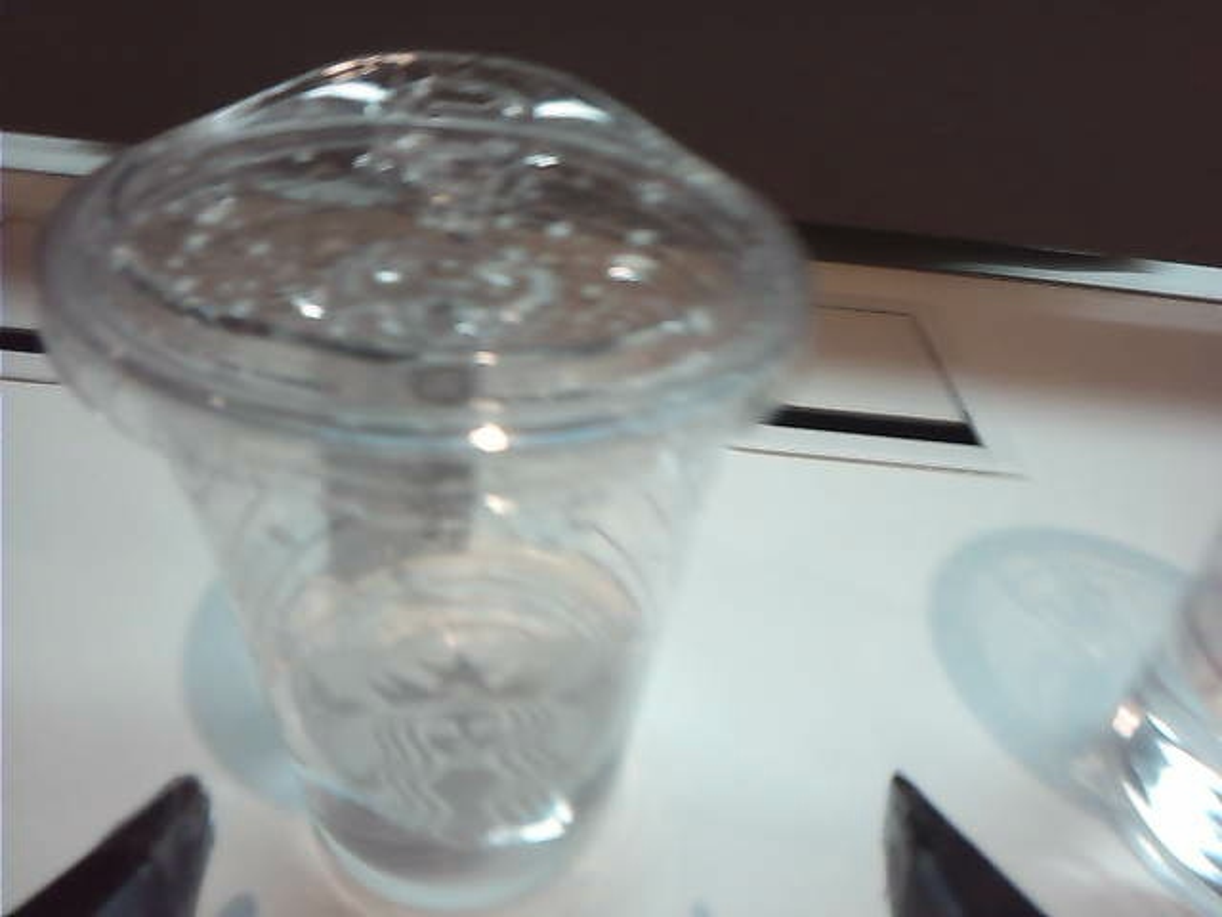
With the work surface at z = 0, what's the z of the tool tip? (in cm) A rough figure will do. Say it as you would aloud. eight centimetres
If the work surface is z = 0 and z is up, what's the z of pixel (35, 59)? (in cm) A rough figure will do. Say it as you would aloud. six centimetres
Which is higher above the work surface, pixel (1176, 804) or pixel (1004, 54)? pixel (1004, 54)
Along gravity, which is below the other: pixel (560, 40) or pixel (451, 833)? pixel (451, 833)
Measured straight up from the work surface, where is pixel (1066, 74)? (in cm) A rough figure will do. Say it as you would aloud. ten centimetres
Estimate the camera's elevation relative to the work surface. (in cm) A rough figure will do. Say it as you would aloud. seventeen centimetres
